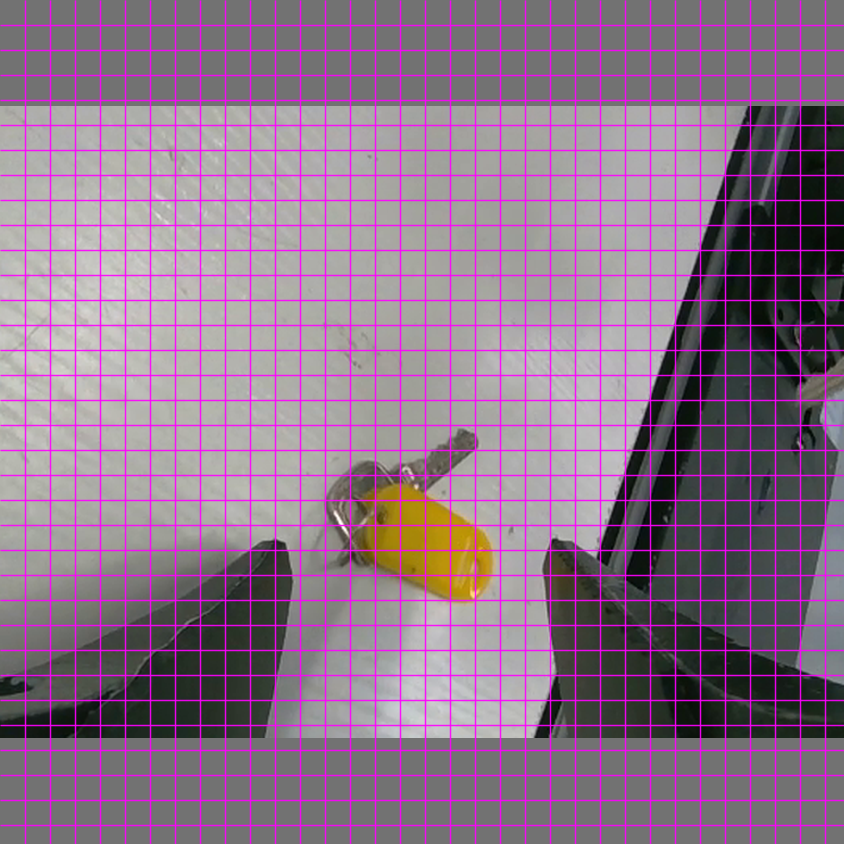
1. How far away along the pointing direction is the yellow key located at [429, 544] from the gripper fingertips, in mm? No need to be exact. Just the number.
22
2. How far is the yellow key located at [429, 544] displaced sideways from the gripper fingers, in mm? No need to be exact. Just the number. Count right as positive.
+2
